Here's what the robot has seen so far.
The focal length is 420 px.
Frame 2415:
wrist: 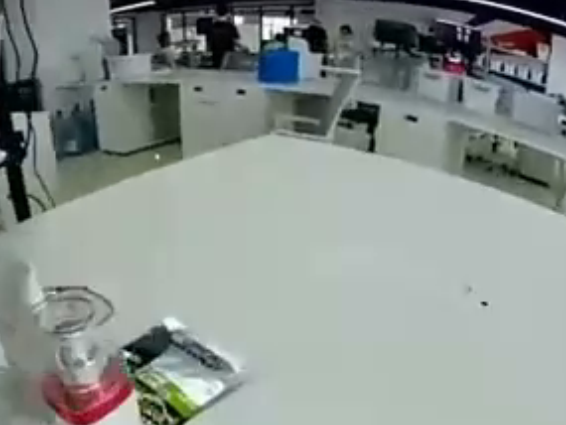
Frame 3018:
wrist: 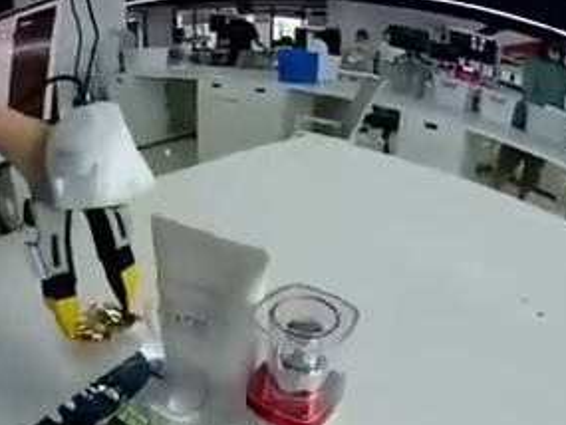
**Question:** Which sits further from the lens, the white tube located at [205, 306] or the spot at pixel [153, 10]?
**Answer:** spot at pixel [153, 10]

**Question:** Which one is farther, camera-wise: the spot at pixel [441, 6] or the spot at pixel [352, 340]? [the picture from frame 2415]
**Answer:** spot at pixel [441, 6]

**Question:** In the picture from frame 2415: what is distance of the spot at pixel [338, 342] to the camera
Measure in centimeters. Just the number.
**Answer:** 39.6

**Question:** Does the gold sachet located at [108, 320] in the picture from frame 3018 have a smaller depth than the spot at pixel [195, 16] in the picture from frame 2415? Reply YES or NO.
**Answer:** YES

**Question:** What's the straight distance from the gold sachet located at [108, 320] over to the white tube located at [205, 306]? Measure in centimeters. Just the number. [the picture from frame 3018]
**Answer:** 23.8

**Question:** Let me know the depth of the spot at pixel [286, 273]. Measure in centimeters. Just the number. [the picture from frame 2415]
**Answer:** 51.5

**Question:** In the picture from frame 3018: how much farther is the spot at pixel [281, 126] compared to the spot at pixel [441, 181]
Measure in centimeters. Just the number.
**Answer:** 182.8

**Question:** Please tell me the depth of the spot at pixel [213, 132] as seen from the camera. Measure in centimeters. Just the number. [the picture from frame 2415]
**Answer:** 303.7

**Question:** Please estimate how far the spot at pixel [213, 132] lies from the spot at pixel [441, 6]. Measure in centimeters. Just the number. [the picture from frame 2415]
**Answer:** 361.0

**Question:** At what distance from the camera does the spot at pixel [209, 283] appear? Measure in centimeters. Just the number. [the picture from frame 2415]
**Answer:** 48.3

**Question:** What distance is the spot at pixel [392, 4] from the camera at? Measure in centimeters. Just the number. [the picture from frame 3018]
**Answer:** 487.1

